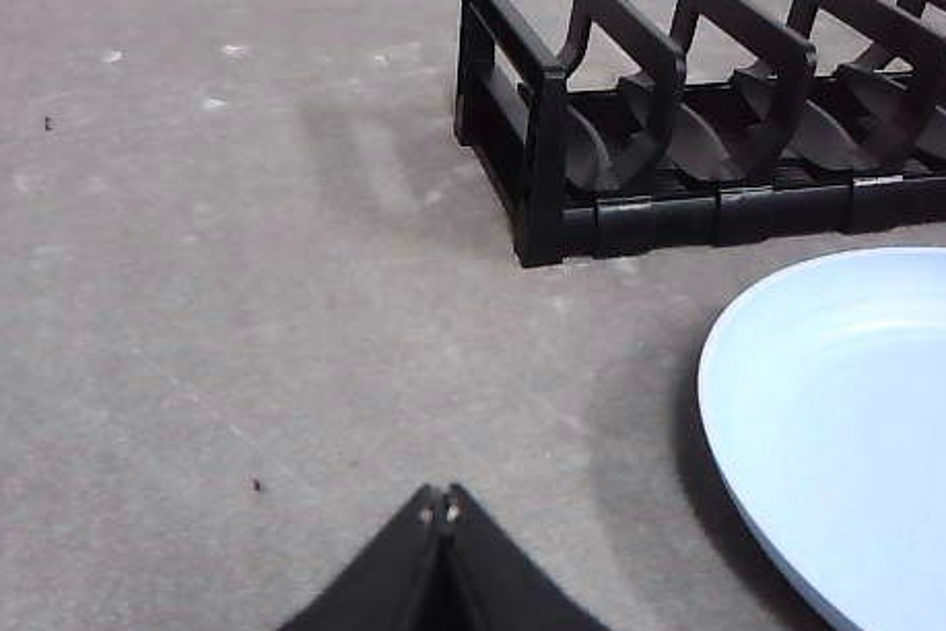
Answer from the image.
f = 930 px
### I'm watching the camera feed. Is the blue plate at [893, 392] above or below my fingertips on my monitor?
above

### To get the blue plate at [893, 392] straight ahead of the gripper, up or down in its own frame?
down

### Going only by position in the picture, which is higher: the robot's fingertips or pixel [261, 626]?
the robot's fingertips

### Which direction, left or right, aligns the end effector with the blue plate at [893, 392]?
right

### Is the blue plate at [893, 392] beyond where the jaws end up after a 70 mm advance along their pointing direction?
yep

